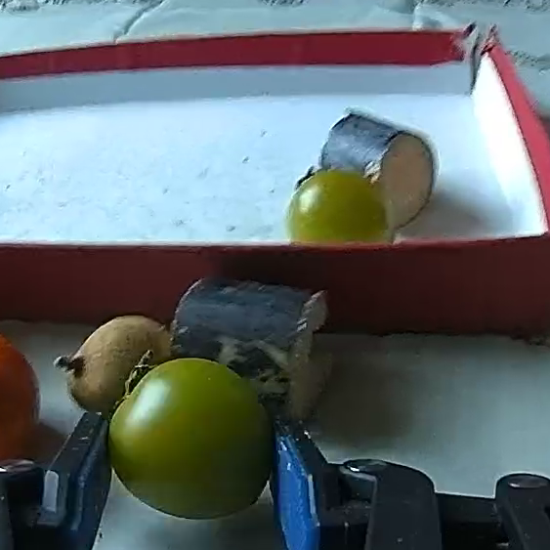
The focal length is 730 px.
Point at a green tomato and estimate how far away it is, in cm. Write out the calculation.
Position in the image: (192, 433)
Edge pixels: (190, 358), (190, 518)
Span in the image = 518 - 358 = 160 px
Actual span ~ 2.9 cm
Depth = focal length * actual span / span in the image = 730 * 2.9 / 160 = 13.2 cm
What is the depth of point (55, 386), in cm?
20.7
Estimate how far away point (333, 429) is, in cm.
18.2
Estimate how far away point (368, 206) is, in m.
0.219
